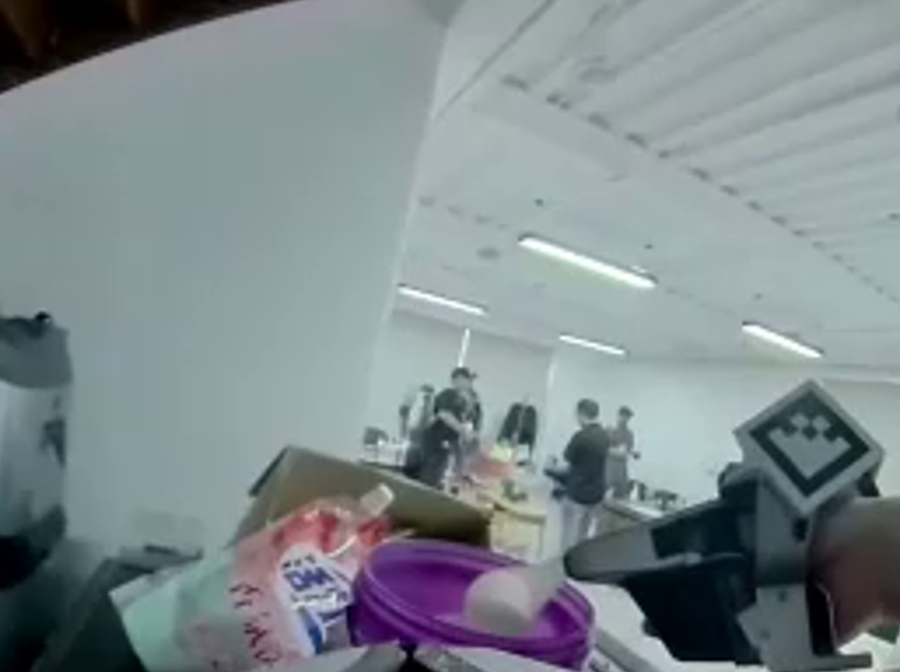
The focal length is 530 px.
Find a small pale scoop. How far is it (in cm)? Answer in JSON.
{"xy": [513, 600], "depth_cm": 32.7}
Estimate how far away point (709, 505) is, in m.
0.28
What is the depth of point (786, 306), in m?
4.03
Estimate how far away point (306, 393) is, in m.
1.58
